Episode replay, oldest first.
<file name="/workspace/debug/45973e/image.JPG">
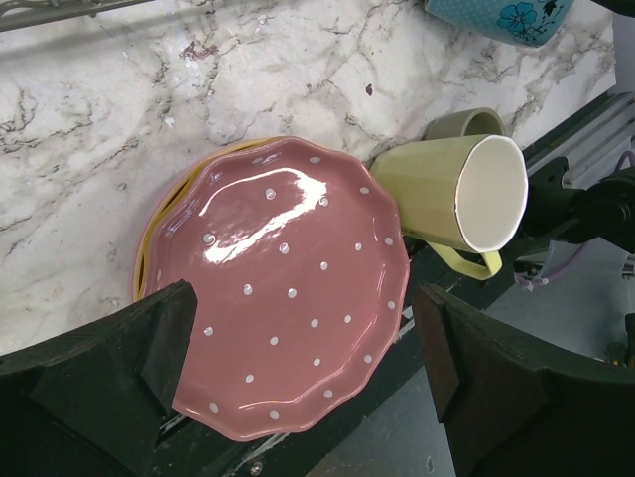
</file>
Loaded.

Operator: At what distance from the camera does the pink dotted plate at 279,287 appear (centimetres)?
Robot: The camera is separated from the pink dotted plate at 279,287 by 26.3 cm.
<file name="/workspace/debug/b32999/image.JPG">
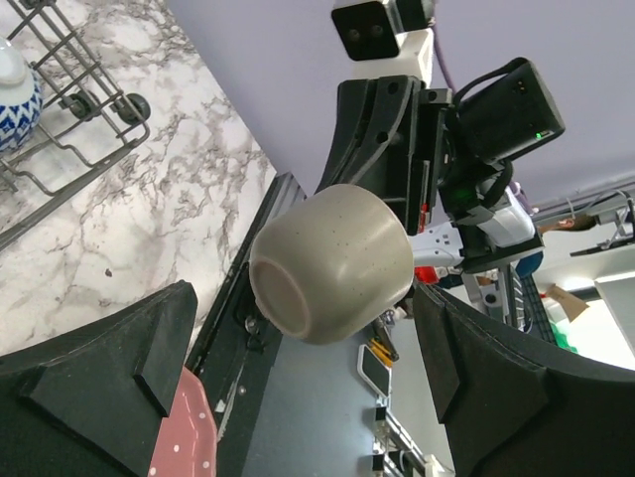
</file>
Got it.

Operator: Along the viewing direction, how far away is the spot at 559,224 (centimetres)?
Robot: The spot at 559,224 has a depth from the camera of 84.5 cm.
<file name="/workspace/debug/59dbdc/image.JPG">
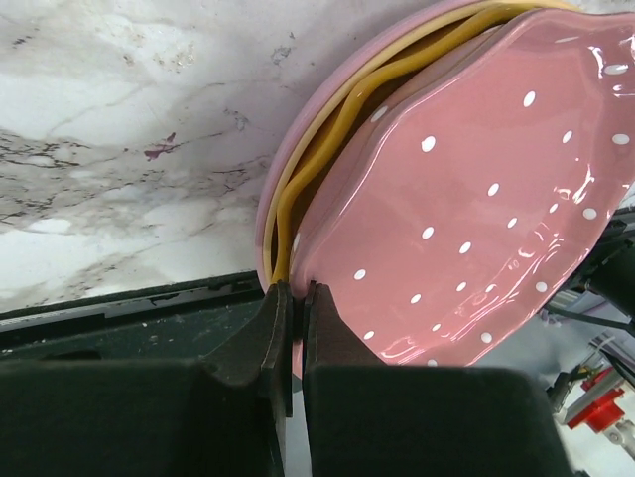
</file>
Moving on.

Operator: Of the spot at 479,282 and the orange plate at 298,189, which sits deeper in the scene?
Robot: Comparing the spot at 479,282 with the orange plate at 298,189, the object at greater depth is the spot at 479,282.
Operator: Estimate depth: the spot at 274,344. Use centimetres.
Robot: The spot at 274,344 appears at a camera distance of 8.7 cm.
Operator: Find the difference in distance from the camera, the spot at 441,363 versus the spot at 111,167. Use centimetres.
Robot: How much farther the spot at 441,363 is than the spot at 111,167 from the camera: 8.5 cm.
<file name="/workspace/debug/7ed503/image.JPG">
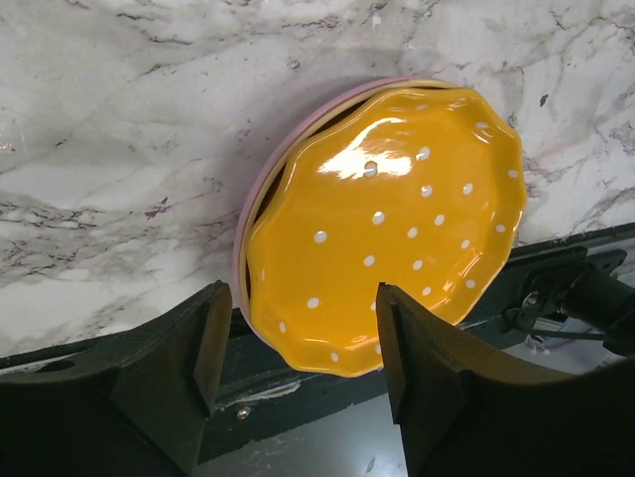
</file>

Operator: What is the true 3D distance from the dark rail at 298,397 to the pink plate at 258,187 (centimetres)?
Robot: The distance separating the dark rail at 298,397 and the pink plate at 258,187 is roughly 21.3 cm.
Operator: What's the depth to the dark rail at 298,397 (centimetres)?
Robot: The dark rail at 298,397 has a depth from the camera of 33.3 cm.
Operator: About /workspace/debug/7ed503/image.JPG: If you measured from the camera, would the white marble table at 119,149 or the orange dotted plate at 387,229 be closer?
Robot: Comparing the white marble table at 119,149 and the orange dotted plate at 387,229, the smaller distance from the camera belongs to the white marble table.
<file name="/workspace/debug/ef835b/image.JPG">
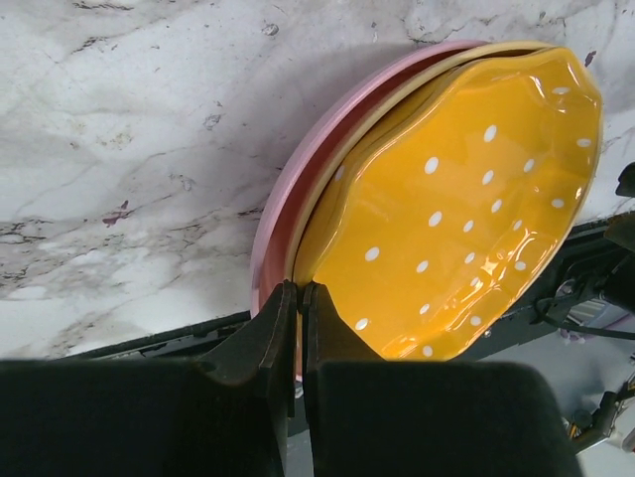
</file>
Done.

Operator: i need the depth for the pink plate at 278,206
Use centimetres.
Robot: Measured from the camera, the pink plate at 278,206 is 15.4 cm away.
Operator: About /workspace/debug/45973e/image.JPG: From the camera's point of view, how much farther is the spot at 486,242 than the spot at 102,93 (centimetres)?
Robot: The camera's distance to the spot at 486,242 is greater than its distance to the spot at 102,93 by 4.9 cm.
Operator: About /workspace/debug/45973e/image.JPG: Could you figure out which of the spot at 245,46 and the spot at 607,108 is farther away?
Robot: When the spot at 245,46 and the spot at 607,108 are compared by camera distance, the farther is the spot at 607,108.
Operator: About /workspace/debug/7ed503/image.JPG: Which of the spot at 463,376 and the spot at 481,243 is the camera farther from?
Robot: Comparing the spot at 481,243 and the spot at 463,376, the more distant object is the spot at 481,243.
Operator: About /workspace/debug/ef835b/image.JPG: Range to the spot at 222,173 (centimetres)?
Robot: The camera's distance to the spot at 222,173 comes out to 18.2 cm.
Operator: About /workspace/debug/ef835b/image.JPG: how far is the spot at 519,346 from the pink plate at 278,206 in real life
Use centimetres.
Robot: Measured in 3D, the distance from the pink plate at 278,206 to the spot at 519,346 is 39.4 cm.
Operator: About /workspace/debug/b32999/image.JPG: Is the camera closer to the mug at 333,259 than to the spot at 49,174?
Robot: yes
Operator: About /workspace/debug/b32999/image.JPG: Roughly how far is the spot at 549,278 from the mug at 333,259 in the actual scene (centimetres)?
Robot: The actual distance between the spot at 549,278 and the mug at 333,259 is close to 314.9 cm.
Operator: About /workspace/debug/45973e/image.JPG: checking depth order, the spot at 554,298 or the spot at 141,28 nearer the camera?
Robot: Of the two, the spot at 554,298 and the spot at 141,28, the one nearest the camera is the spot at 141,28.
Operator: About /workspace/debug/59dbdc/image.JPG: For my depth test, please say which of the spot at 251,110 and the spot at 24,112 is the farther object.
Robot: Of the spot at 251,110 and the spot at 24,112, the one with the larger depth is the spot at 251,110.
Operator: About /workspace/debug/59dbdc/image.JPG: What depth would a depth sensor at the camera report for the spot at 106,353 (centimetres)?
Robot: The camera is separated from the spot at 106,353 by 21.2 cm.
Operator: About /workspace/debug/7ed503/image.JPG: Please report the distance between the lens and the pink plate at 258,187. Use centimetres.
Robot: The estimated depth of the pink plate at 258,187 from the camera is 19.4 cm.
